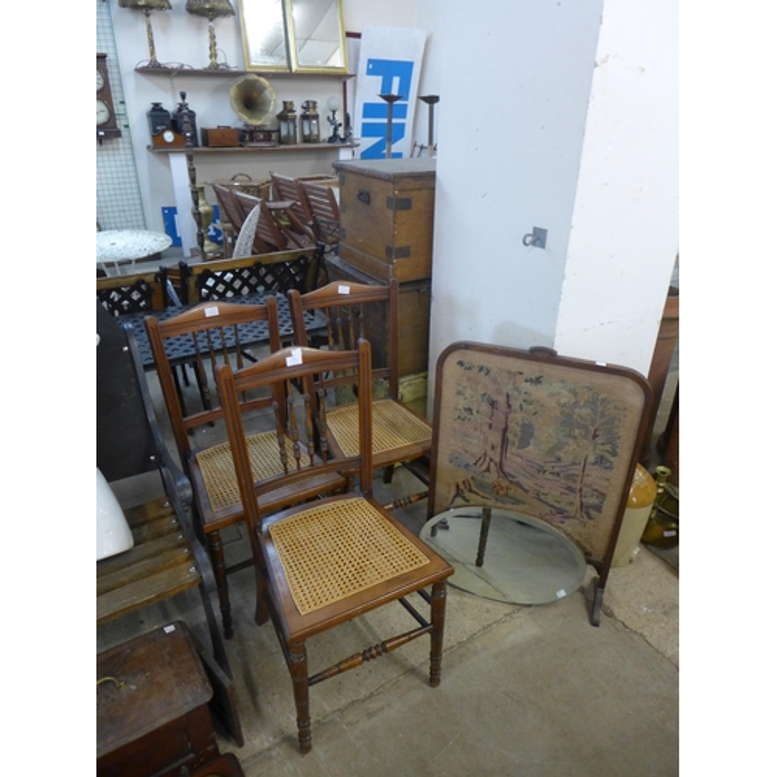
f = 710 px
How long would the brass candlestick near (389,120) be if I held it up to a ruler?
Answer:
1.0 feet end to end.
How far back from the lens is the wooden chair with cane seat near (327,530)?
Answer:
Somewhere near 5.8 feet.
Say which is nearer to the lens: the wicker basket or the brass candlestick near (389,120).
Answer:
Pretty sure it's the brass candlestick.
